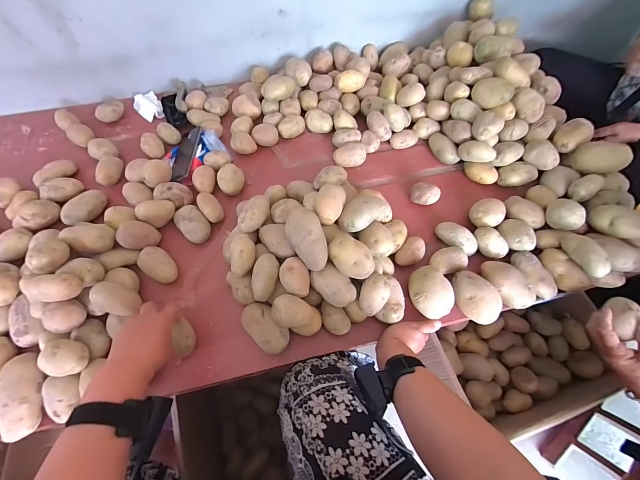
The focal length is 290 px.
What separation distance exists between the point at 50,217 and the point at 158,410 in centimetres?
49.4

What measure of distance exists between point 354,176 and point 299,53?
0.41 meters

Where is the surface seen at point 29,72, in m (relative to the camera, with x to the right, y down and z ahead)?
(-0.701, -0.404, 0.704)

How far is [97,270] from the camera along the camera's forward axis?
517 mm

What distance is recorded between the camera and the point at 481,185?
674 mm

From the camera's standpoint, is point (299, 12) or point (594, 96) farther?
point (594, 96)

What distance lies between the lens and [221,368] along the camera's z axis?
501mm

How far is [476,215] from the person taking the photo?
0.60m

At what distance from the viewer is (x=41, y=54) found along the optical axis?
2.228 ft

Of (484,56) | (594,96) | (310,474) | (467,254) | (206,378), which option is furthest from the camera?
(594,96)

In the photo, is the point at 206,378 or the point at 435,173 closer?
the point at 206,378

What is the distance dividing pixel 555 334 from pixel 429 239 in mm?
461

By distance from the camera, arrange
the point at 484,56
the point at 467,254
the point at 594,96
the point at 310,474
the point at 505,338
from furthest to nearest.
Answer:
the point at 594,96
the point at 505,338
the point at 484,56
the point at 467,254
the point at 310,474

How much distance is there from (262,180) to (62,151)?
19.74 inches

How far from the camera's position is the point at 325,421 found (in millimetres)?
413

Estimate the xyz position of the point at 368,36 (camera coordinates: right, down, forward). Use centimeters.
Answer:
(13.4, -57.0, 81.6)

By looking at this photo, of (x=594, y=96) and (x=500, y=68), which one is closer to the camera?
(x=500, y=68)

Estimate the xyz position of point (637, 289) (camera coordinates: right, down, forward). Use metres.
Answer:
(0.769, 0.120, 0.708)

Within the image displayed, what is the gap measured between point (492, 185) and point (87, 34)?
3.221 ft

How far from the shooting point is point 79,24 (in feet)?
2.10

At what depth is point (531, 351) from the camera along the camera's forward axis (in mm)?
762

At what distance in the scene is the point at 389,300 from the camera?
20.18 inches

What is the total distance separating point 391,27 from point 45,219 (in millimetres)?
968
